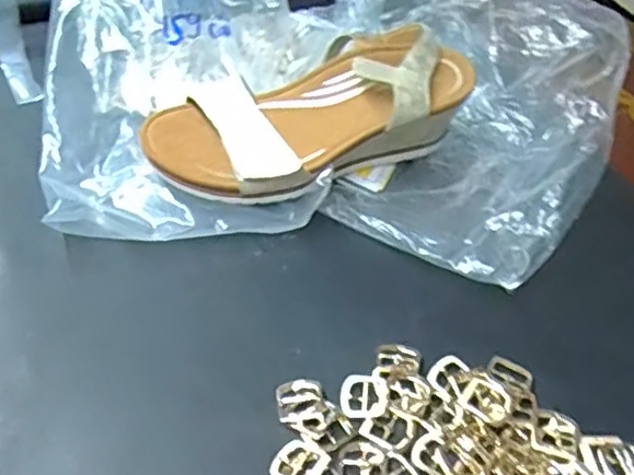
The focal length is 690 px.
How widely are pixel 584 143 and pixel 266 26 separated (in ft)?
0.840

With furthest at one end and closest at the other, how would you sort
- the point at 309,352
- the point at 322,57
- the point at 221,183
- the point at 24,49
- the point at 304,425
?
1. the point at 24,49
2. the point at 322,57
3. the point at 221,183
4. the point at 309,352
5. the point at 304,425

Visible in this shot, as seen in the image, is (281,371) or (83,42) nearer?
(281,371)

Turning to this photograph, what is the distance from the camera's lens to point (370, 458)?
364 millimetres

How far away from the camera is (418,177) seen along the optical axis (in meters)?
0.519

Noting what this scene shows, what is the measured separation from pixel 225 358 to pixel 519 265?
0.619ft

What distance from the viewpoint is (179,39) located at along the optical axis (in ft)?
1.736

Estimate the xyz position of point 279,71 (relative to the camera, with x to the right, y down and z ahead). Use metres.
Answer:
(-0.030, -0.132, 0.543)

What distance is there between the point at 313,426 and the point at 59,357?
0.505 ft

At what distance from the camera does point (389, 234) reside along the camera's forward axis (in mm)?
458

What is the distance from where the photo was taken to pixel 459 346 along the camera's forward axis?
418 millimetres

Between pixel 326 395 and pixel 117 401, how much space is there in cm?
11.8

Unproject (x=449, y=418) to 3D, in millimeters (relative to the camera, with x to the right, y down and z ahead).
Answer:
(73, 100, 382)

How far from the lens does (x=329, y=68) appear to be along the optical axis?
49.2 centimetres

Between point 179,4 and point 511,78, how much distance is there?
0.267 metres

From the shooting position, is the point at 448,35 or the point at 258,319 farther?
the point at 448,35

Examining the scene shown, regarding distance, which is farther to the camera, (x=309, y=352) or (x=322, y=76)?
(x=322, y=76)

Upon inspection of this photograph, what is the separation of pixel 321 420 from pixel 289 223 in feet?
0.495

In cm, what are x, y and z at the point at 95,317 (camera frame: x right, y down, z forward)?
(-13.6, 4.9, 41.5)

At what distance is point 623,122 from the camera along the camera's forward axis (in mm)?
1774

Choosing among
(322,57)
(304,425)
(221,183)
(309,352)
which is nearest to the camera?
(304,425)

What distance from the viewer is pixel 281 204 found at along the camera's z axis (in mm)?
484

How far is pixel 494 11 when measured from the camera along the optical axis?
1.867ft
